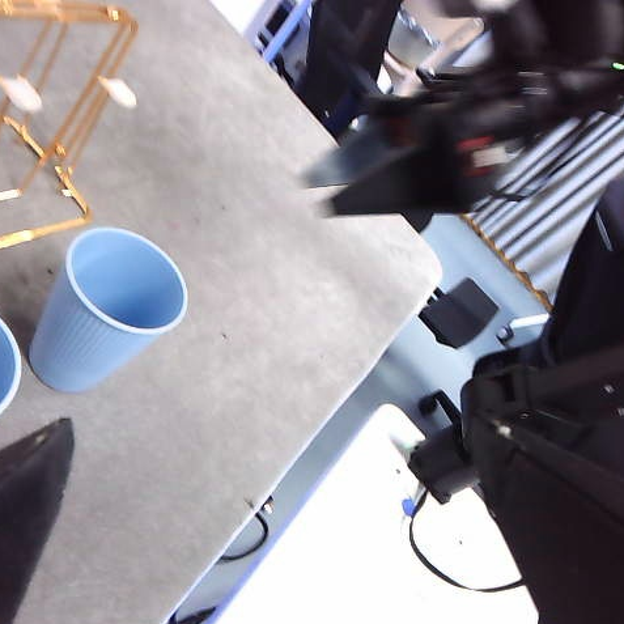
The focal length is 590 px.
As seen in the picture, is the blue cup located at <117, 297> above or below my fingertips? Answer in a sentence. In the picture, the blue cup located at <117, 297> is above the fingertips.
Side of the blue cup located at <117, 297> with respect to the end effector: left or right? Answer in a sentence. The blue cup located at <117, 297> lies to the gripper's left.
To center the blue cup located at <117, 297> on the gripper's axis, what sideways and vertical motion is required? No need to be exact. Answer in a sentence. In the end effector's frame, pointing the fingers straight at the blue cup located at <117, 297> calls for a shift of 12 cm to the left and 7 cm down.
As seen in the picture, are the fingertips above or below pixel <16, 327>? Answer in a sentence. The fingertips appear below pixel <16, 327> in the picture.
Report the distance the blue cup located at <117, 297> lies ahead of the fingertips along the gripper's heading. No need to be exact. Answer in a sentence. The approach-axis offset between the TCP and the blue cup located at <117, 297> is 31 cm.
